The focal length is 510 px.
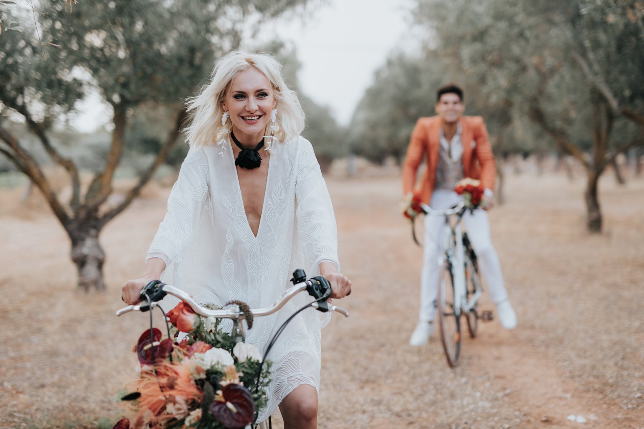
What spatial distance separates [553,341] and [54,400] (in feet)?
15.3

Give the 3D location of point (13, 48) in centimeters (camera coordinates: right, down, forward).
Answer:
(-348, -187, 573)

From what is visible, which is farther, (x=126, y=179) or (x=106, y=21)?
(x=126, y=179)

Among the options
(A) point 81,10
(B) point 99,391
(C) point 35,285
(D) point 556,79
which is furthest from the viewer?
(D) point 556,79

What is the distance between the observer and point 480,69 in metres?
11.1

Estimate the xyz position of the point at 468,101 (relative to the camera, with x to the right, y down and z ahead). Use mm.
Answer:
(4806, -3692, 16625)

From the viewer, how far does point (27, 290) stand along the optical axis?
796cm

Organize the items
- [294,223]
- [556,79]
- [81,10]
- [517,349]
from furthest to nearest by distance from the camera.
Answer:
1. [556,79]
2. [81,10]
3. [517,349]
4. [294,223]

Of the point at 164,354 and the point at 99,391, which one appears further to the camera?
the point at 99,391

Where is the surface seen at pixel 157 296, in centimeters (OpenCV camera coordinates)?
(-61, 31, 189)

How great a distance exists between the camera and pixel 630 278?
7602 mm

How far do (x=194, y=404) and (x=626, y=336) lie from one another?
5.01m

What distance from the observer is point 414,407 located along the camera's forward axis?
156 inches

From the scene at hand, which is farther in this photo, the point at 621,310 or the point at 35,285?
the point at 35,285

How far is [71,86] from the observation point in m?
6.55

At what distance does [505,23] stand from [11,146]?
27.8 feet

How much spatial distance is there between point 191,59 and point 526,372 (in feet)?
19.5

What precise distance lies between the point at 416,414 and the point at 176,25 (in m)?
5.91

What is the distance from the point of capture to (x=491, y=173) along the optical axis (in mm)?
4875

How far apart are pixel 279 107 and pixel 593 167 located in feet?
36.1

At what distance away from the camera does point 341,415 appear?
12.6ft

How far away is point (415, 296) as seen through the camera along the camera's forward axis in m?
7.52

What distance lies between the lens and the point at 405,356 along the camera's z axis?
4.96m
